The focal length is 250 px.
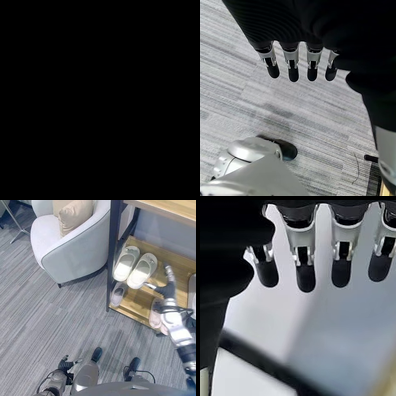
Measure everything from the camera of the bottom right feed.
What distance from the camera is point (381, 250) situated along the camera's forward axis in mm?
152

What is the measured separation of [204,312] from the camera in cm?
6.6

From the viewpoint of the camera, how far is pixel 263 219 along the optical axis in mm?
65

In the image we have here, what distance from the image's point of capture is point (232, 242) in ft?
0.202

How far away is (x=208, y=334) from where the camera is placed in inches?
2.75

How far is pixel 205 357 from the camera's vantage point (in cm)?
7.3

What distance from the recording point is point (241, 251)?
0.066 meters

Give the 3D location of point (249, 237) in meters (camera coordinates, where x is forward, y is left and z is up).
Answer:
(0.063, 0.011, 0.014)

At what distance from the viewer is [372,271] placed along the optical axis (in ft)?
0.550

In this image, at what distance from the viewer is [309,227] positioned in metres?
0.151
